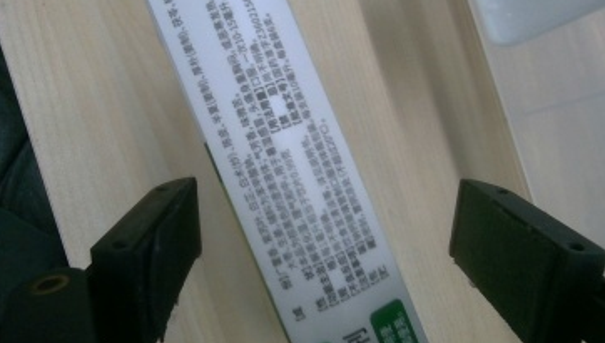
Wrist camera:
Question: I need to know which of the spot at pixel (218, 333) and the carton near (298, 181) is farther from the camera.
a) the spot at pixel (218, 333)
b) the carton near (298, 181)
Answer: a)

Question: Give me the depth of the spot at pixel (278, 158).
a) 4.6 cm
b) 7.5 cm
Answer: b)

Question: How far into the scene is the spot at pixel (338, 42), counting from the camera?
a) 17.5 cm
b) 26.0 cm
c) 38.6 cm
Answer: a)

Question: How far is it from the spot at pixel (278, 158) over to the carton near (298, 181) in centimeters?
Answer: 0.6 cm

